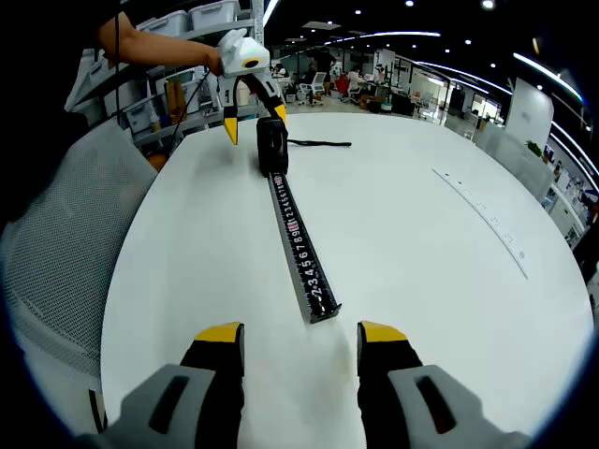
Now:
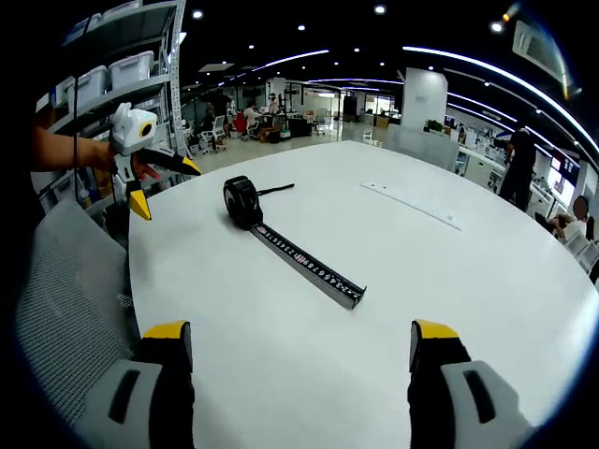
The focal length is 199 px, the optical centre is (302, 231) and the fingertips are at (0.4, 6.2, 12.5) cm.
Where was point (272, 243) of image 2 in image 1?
[278, 198]
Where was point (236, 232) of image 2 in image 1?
[255, 177]
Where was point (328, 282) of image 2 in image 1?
[302, 272]
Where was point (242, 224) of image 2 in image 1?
[264, 169]
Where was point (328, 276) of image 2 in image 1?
[309, 263]
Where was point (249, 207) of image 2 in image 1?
[273, 151]
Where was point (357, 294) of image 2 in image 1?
[327, 308]
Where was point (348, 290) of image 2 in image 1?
[320, 295]
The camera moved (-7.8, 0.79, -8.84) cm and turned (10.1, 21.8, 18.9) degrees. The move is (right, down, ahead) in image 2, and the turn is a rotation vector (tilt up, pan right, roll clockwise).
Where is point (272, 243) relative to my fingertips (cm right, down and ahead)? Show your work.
Match in image 1: (278, 198)
Lens distortion: small
With the camera's turn undone = (278, 198) rotated by (-10.1, -21.8, -18.9) degrees = (190, 255)
Disparity in x = 190 − 272 = -82 px
Pixels from centre = 190 − 302 = -112 px
Depth = (focal length × move right − pixels from centre × move ahead) / disparity = (199 × (-7.8) − (-112) × (-8.84)) / (-82) = (-1552.2 − 990.08) / (-82) = -2542.28 / (-82) = 31.0 cm
Right of the camera = (x − centre x) × depth / focal length = (272 − 302) × 31.0 / 199 = -4.7 cm
Down from the camera = (y − centre y) × depth / focal length = (243 − 231) × 31.0 / 199 = 1.9 cm
Offset = (right, down, depth) − fingertips = (-4.7, 1.9, 31.0) − (0.4, 6.2, 12.5) = (-5.1, -4.3, 18.5) cm
Is that point where the fingertips would close? no
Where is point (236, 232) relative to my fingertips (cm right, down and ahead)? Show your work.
Match in image 1: (255, 177)
Lens distortion: small
With the camera's turn undone = (255, 177) rotated by (-10.1, -21.8, -18.9) degrees = (153, 241)
Disparity in x = 153 − 236 = -83 px
Pixels from centre = 153 − 302 = -149 px
Depth = (focal length × move right − pixels from centre × move ahead) / disparity = (199 × (-7.8) − (-149) × (-8.84)) / (-83) = (-1552.2 − 1317.16) / (-83) = -2869.36 / (-83) = 34.6 cm
Right of the camera ≈ -12.0 cm
Down from the camera ≈ 0.2 cm
Offset = (right, down, depth) − fingertips = (-12.0, 0.2, 34.6) − (0.4, 6.2, 12.5) = (-12.4, -6.0, 22.1) cm
Is that point where the fingertips would close? no
